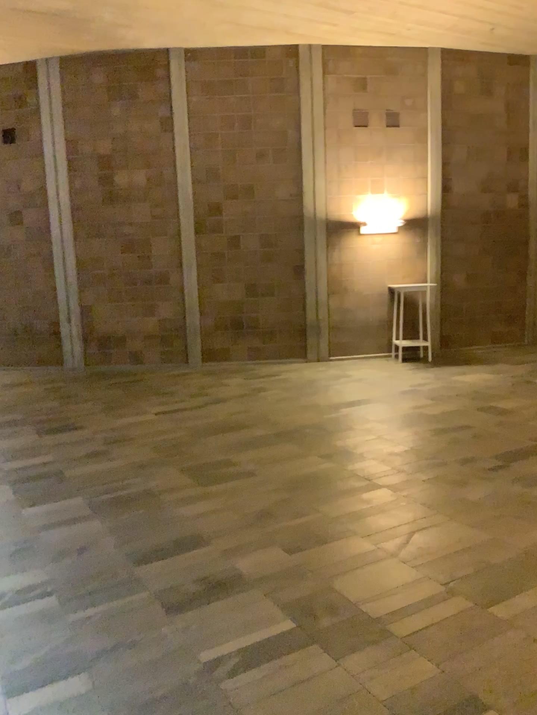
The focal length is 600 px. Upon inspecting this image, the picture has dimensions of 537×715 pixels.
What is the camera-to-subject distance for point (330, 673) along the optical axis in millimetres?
2281

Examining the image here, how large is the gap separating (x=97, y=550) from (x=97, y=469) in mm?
1385

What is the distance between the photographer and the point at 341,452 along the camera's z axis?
4875 millimetres

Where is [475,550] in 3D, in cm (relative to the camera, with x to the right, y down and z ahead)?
(111, 107, 319)

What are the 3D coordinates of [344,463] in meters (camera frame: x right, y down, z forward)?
(0.59, 0.88, 4.61)

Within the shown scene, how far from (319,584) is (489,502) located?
146cm

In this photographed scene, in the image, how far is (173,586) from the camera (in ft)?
9.61

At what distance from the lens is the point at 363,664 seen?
232cm

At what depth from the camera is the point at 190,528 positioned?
3.57 metres

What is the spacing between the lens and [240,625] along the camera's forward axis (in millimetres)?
2592

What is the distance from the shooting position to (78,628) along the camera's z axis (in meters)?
2.62

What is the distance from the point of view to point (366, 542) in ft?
10.9

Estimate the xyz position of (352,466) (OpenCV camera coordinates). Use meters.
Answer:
(0.65, 0.89, 4.54)

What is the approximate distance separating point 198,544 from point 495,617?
157cm

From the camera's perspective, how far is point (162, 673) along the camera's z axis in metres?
2.31
